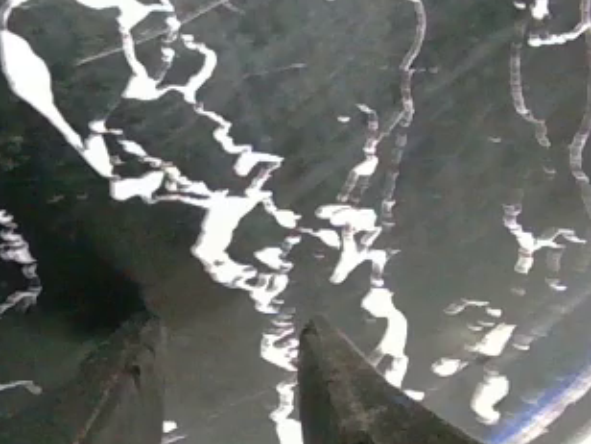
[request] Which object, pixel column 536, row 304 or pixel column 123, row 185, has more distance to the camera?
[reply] pixel column 536, row 304
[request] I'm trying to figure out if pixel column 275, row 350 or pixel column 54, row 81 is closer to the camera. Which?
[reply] pixel column 54, row 81
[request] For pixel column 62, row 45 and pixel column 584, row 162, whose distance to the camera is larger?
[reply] pixel column 584, row 162
